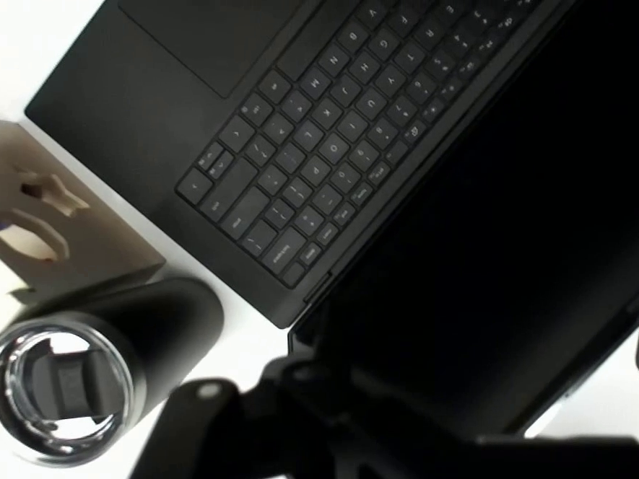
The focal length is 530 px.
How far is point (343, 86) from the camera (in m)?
0.34
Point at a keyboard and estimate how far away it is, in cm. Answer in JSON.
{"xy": [380, 62], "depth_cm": 33.4}
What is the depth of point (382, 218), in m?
0.35
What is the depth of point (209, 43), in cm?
33.6
